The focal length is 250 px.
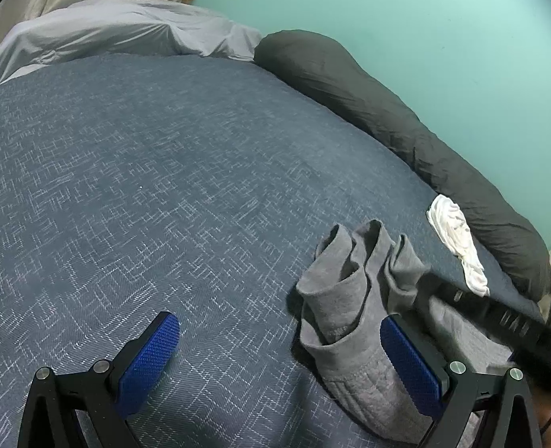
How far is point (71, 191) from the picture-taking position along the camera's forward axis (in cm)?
15.8

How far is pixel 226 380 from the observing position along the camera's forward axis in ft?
0.436

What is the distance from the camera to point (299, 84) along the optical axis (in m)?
0.779

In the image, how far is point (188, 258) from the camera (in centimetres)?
18.2

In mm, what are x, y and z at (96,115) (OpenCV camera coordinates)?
(-234, -147, 236)

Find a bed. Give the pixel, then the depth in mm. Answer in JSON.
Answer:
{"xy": [127, 177], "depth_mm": 202}

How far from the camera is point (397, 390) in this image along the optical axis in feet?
0.456

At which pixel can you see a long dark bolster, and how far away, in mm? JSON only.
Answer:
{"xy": [378, 101], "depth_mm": 748}

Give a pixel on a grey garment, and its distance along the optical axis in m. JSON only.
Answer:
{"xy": [354, 312], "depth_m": 0.166}

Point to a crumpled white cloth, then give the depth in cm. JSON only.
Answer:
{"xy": [457, 244], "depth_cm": 51.7}

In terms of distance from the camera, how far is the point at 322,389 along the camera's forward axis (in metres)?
0.159

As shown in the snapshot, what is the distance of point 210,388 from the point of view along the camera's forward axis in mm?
124

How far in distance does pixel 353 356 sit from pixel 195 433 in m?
0.118

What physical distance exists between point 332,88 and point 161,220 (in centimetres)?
77.8

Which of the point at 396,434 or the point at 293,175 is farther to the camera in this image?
the point at 293,175

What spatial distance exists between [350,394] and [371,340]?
0.157ft

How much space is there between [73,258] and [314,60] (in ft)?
2.999

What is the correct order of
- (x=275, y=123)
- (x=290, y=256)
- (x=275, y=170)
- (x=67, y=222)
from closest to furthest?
(x=67, y=222)
(x=290, y=256)
(x=275, y=170)
(x=275, y=123)

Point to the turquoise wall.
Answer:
(418,29)

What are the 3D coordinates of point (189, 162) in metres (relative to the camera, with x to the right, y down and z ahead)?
(-0.096, -0.070, 0.260)

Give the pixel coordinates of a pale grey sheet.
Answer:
[119,29]

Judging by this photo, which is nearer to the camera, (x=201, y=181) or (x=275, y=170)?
(x=201, y=181)

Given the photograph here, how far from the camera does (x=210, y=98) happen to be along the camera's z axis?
42.2 cm
